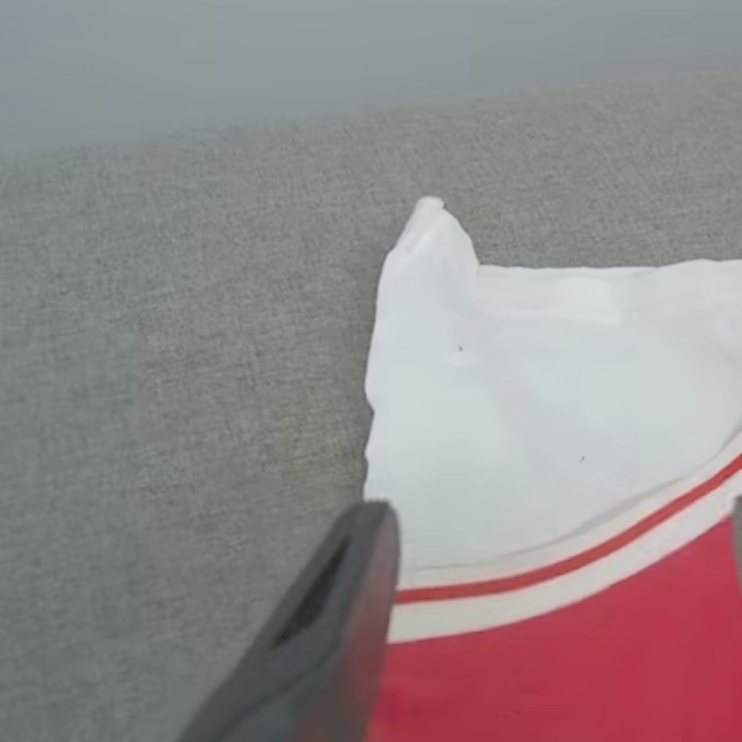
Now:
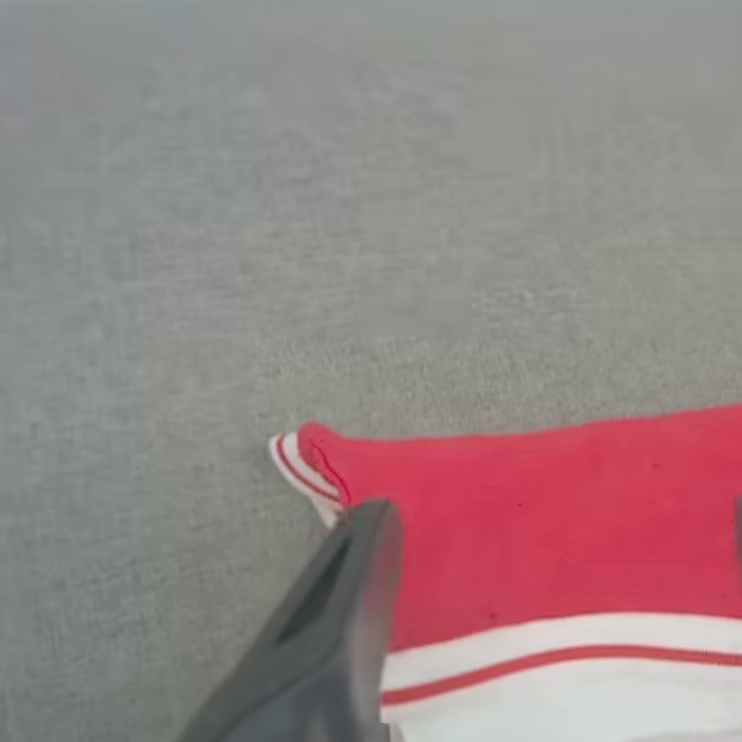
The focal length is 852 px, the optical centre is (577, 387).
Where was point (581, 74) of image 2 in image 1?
[646, 251]
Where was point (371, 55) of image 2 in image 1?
[382, 246]
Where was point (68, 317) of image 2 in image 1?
out of view
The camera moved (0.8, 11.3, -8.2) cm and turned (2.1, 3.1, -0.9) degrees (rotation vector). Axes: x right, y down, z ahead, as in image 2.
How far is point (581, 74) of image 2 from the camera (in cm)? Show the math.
Same point in image 1: (646, 251)
Lens distortion: small
With the camera's turn undone = (646, 251) rotated by (-2.1, -3.1, 0.9) degrees = (601, 284)
Disparity in y = 284 − 74 = 210 px
Pixels from centre = 284 − 387 = -103 px
Depth = (focal length × move down − pixels from centre × move ahead) / disparity = (852 × 11.3 − (-103) × (-8.2)) / 210 = (9627.6 − 844.6) / 210 = 8783 / 210 = 41.8 cm
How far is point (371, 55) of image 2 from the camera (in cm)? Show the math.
Same point in image 1: (382, 246)
Lens distortion: small
With the camera's turn undone = (382, 246) rotated by (-2.1, -3.1, 0.9) degrees = (336, 273)
Disparity in y = 273 − 55 = 218 px
Pixels from centre = 273 − 387 = -114 px
Depth = (focal length × move down − pixels from centre × move ahead) / disparity = (852 × 11.3 − (-114) × (-8.2)) / 218 = (9627.6 − 934.8) / 218 = 8692.8 / 218 = 39.9 cm
